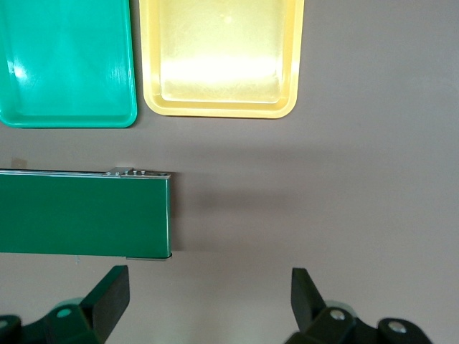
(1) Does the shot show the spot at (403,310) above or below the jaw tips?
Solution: Below
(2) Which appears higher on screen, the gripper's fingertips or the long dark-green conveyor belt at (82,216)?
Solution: The long dark-green conveyor belt at (82,216)
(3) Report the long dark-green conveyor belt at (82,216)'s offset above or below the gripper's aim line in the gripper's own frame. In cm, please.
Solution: Down: 5.3 cm
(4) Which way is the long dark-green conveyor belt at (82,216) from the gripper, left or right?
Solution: Left
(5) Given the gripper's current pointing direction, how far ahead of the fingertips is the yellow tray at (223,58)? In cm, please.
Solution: 35.0 cm
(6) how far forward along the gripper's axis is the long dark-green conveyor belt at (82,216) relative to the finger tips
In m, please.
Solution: 0.319 m
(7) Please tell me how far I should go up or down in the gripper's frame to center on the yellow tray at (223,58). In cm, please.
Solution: Up: 22.2 cm
